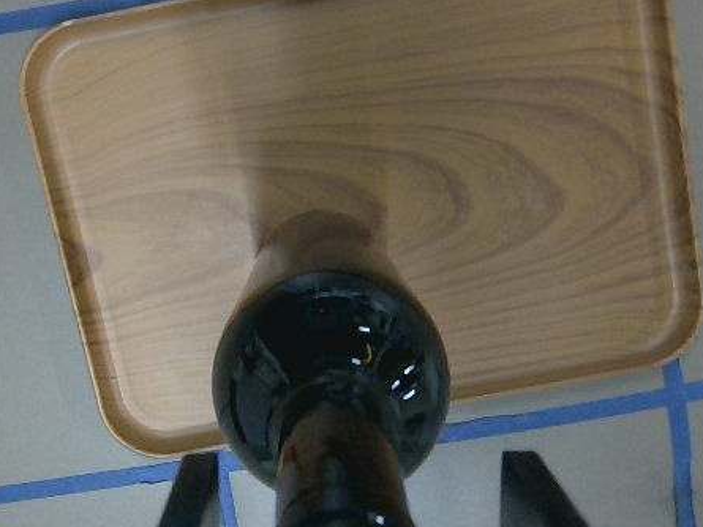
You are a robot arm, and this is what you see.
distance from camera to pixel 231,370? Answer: Roughly 20.7 cm
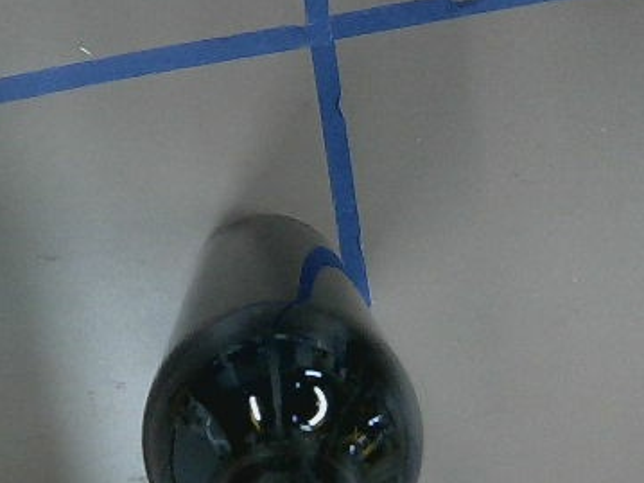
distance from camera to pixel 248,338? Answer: Roughly 19.6 cm
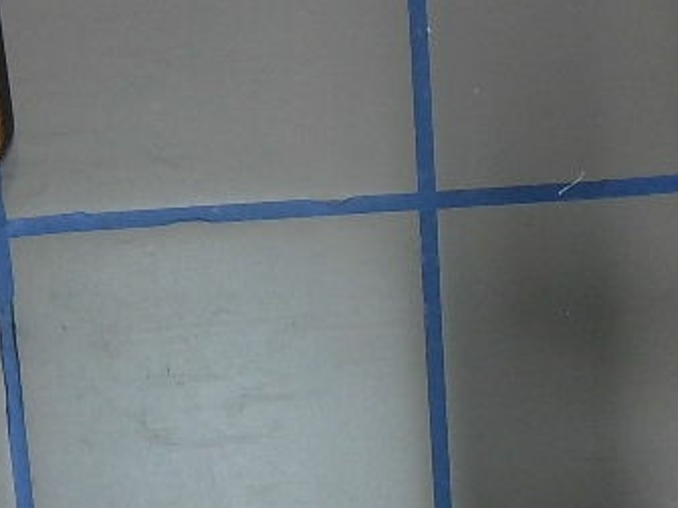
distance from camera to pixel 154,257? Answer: Roughly 52.9 cm
